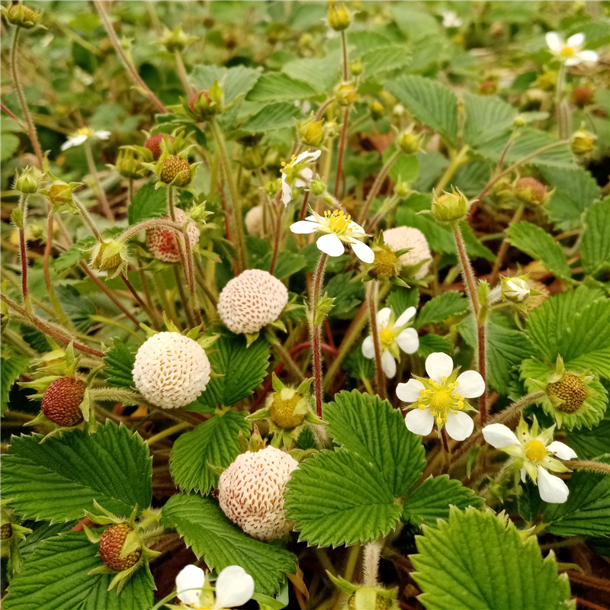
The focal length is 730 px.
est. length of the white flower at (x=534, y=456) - 2.2 centimetres
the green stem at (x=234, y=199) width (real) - 0.2 centimetres
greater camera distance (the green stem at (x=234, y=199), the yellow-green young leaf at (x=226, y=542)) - the green stem
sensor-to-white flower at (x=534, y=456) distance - 15.3 centimetres
